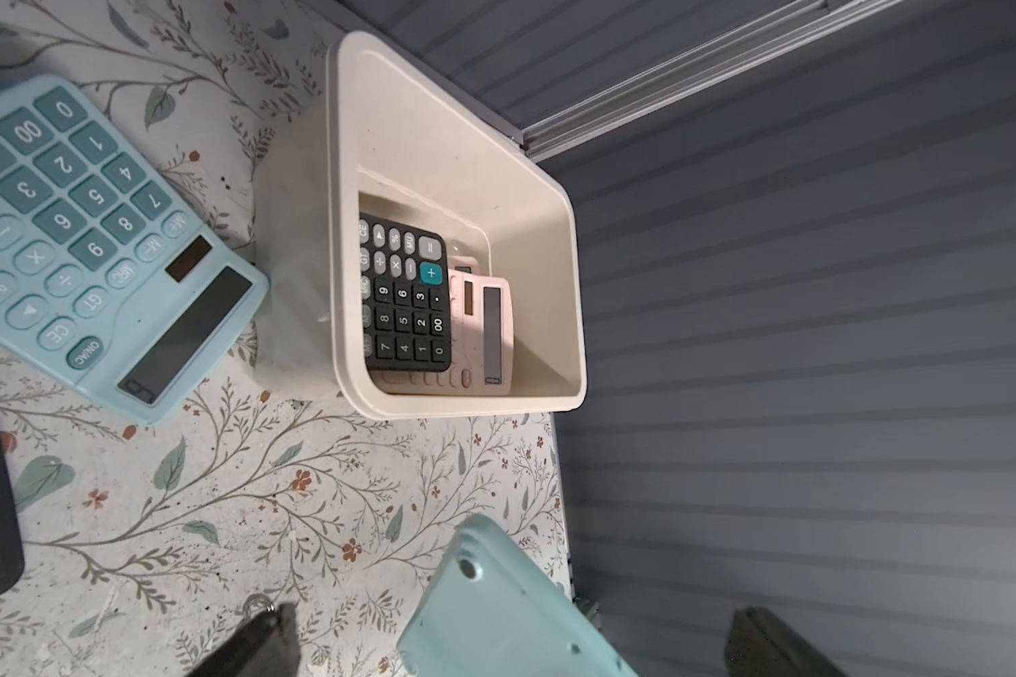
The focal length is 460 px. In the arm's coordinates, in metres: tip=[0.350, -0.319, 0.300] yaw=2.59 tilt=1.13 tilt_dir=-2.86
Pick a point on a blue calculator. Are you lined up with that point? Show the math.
Blue calculator: pixel (16, 213)
Where the gripper would land, going straight down: (87, 554)
Offset right in the picture ≈ -0.063 m
Offset up in the picture ≈ 0.152 m
Picture right, in the arm's axes = (cos(yaw), sin(yaw)) = (cos(2.59), sin(2.59)) = (-0.852, 0.524)
Picture up, in the arm's axes = (-sin(yaw), cos(yaw)) = (-0.524, -0.852)
Move = offset right · picture right + offset up · picture up = -0.063 · (-0.852, 0.524) + 0.152 · (-0.524, -0.852) = (-0.026, -0.163) m
Target = tip + move = (0.350, -0.319) + (-0.026, -0.163) = (0.324, -0.482) m
Length of the move = √((-0.026)² + (-0.163)²) = 0.165 m
Lined up (within 0.02 m)? 0.165 ≥ 0.02, so no
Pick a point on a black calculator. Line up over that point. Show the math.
Black calculator: pixel (401, 253)
Where the gripper would land, going straight down: (87, 554)
Offset right in the picture ≈ 0.146 m
Offset up in the picture ≈ 0.217 m
Picture right, in the arm's axes = (cos(yaw), sin(yaw)) = (cos(2.59), sin(2.59)) = (-0.852, 0.524)
Picture up, in the arm's axes = (-sin(yaw), cos(yaw)) = (-0.524, -0.852)
Move = offset right · picture right + offset up · picture up = 0.146 · (-0.852, 0.524) + 0.217 · (-0.524, -0.852) = (-0.238, -0.108) m
Target = tip + move = (0.350, -0.319) + (-0.238, -0.108) = (0.112, -0.427) m
Length of the move = √((-0.238)² + (-0.108)²) = 0.261 m
Lined up before moving (within 0.02 m)? 0.261 ≥ 0.02, so no
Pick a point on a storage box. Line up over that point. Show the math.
Storage box: pixel (387, 148)
Where the gripper would land, going straight down: (87, 554)
Offset right in the picture ≈ 0.110 m
Offset up in the picture ≈ 0.281 m
Picture right, in the arm's axes = (cos(yaw), sin(yaw)) = (cos(2.59), sin(2.59)) = (-0.852, 0.524)
Picture up, in the arm's axes = (-sin(yaw), cos(yaw)) = (-0.524, -0.852)
Move = offset right · picture right + offset up · picture up = 0.110 · (-0.852, 0.524) + 0.281 · (-0.524, -0.852) = (-0.241, -0.182) m
Target = tip + move = (0.350, -0.319) + (-0.241, -0.182) = (0.109, -0.501) m
Length of the move = √((-0.241)² + (-0.182)²) = 0.302 m
Lined up before moving (within 0.02 m)? 0.302 ≥ 0.02, so no
